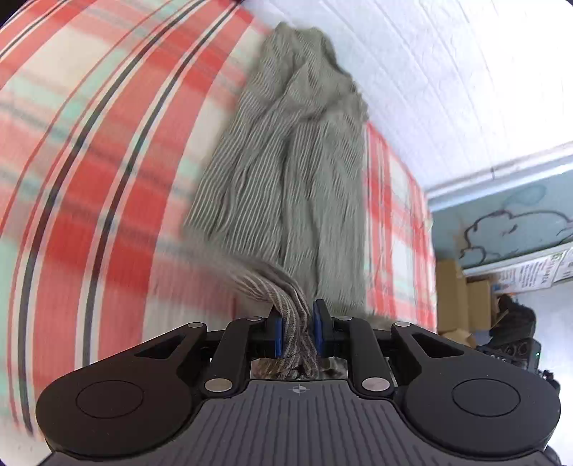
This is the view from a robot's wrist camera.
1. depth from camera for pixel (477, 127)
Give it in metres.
Pixel (477, 127) has a depth from the camera of 0.553 metres.
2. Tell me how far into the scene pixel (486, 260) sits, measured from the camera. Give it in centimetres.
Pixel (486, 260) sits 125.7 centimetres from the camera.
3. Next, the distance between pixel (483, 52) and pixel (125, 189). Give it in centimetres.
The estimated distance from pixel (125, 189) to pixel (483, 52) is 67.1 centimetres.
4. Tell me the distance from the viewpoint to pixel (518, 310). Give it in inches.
Pixel (518, 310) sits 51.5 inches from the camera.
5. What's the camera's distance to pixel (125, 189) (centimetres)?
Relative to the camera, pixel (125, 189) sits at a depth of 17.0 centimetres.
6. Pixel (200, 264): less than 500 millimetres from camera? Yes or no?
Yes.
